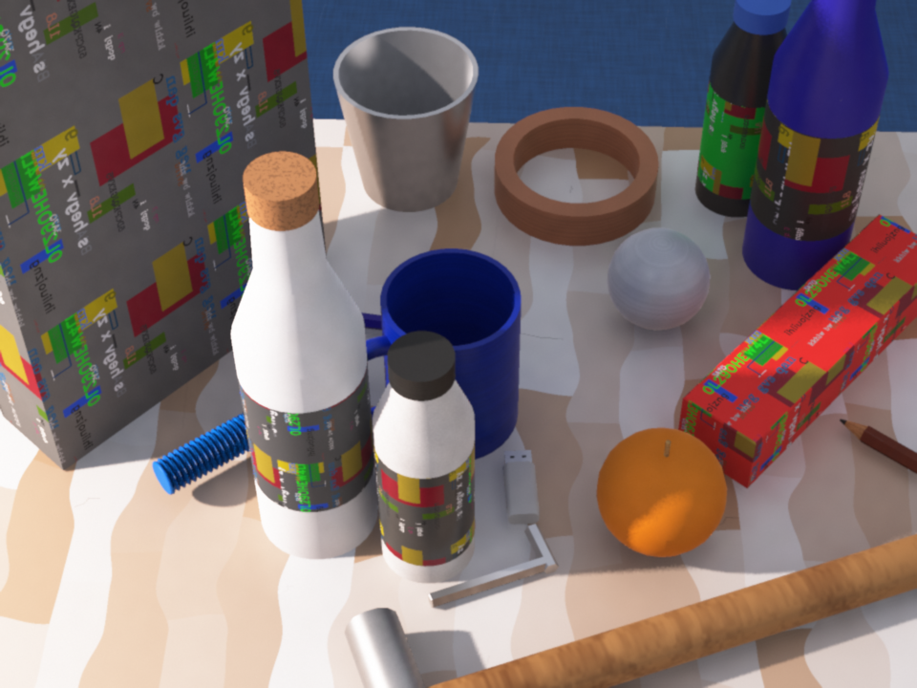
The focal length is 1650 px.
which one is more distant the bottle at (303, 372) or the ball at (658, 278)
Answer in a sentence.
Given the bottle at (303, 372) and the ball at (658, 278), the farther one from the lens is the ball.
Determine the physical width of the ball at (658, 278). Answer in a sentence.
The ball at (658, 278) measures 5.6cm across.
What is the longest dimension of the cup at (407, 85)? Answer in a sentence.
The span of the cup at (407, 85) along its longest direction is 10.7cm.
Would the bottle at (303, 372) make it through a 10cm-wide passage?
Yes
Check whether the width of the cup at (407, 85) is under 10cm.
Yes
